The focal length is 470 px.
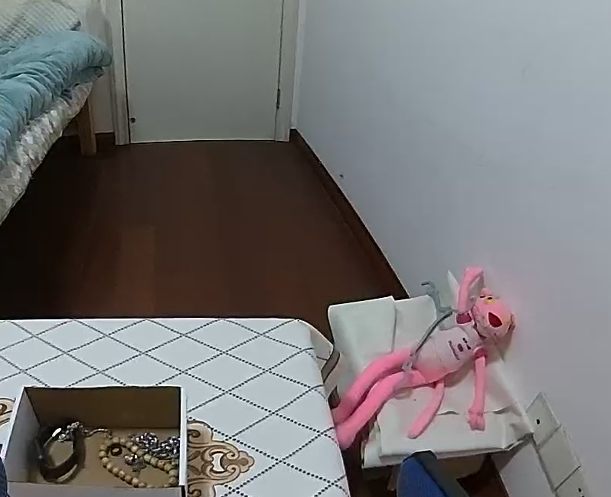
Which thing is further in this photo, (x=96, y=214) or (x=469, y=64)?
(x=96, y=214)

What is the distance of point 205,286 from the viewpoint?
4.768ft

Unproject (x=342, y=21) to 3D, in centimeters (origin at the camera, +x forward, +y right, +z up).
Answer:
(173.1, 18.6, 90.0)

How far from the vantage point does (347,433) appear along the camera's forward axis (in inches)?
32.56

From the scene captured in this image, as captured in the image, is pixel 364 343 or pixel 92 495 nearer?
pixel 92 495

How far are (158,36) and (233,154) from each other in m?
0.72

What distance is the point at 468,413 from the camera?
891mm

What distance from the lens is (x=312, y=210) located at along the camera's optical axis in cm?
195.6

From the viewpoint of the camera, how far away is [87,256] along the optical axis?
1.50m

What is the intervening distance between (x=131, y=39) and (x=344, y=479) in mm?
2227

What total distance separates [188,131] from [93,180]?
647 mm

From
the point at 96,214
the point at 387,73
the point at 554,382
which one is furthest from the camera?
the point at 96,214

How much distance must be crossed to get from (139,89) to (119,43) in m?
0.27

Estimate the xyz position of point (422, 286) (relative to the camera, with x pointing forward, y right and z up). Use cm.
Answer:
(120.1, 30.5, -9.1)

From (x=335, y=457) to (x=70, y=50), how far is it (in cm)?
172.3

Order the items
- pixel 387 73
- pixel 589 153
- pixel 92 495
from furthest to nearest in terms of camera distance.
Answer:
1. pixel 387 73
2. pixel 589 153
3. pixel 92 495

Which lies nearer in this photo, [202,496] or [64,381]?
[202,496]

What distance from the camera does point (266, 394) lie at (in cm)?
55.4

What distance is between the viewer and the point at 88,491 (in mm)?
345

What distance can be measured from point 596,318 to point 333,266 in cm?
104.2

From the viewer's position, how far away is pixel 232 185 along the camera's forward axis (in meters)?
2.07

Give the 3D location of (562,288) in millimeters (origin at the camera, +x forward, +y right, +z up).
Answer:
(776, 477, -53)

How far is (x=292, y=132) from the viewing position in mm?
2574
